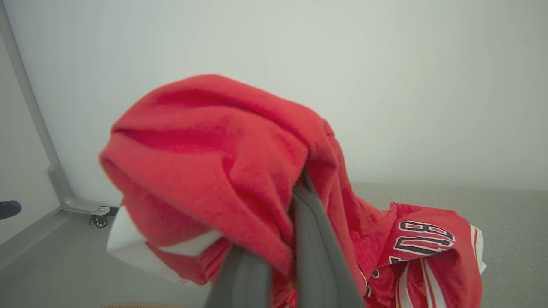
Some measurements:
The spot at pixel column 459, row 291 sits 0.170 meters from the camera.
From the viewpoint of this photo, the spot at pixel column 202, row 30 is 0.556 meters away.
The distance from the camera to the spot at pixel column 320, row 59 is 0.560 meters.
